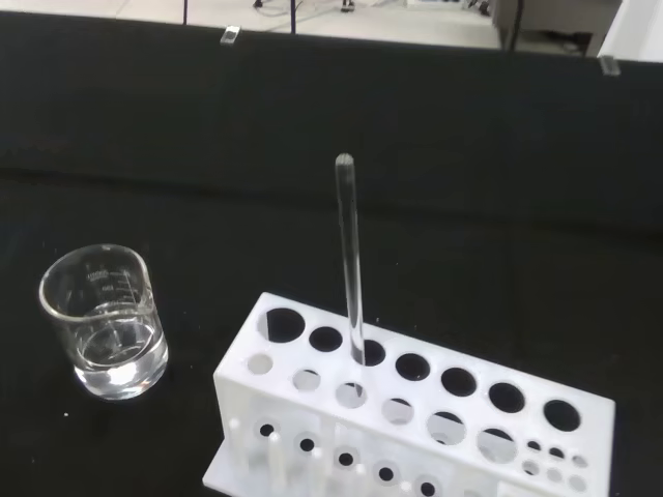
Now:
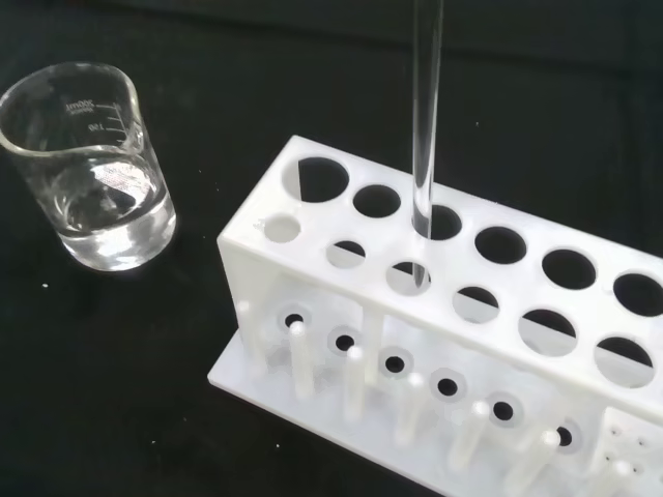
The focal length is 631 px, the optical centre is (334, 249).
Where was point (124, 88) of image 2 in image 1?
[137, 264]
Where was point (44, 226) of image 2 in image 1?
[63, 363]
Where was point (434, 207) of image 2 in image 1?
[365, 341]
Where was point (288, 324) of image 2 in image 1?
[265, 434]
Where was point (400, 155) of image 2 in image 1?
[341, 291]
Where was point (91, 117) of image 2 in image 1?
[105, 281]
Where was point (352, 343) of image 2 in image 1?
[313, 445]
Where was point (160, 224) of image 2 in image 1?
[157, 358]
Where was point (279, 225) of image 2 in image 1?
[257, 361]
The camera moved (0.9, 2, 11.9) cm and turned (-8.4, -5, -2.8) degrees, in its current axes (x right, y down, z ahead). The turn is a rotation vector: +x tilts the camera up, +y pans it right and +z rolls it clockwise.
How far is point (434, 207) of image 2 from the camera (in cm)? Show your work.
In image 1: (365, 341)
Lens distortion: small
Corrected for the turn = (365, 341) rotated by (8.4, 5, 2.8) degrees = (418, 251)
Shift in y = 251 - 207 = 44 px
Pixels from centre = 251 - 249 = 2 px
Depth = (focal length · move down - pixels from centre · move ahead) / shift = (631 · 2 - 2 · 11.9) / 44 = (1262 - 23.8) / 44 = 1238.2 / 44 = 28.1 cm
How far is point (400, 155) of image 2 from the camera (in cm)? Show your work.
In image 1: (341, 291)
Lens distortion: small
Corrected for the turn = (341, 291) rotated by (8.4, 5, 2.8) degrees = (397, 200)
Shift in y = 200 - 155 = 45 px
Pixels from centre = 200 - 249 = -49 px
Depth = (focal length · move down - pixels from centre · move ahead) / shift = (631 · 2 - (-49) · 11.9) / 45 = (1262 - (-583.1)) / 45 = 1845.1 / 45 = 41.0 cm
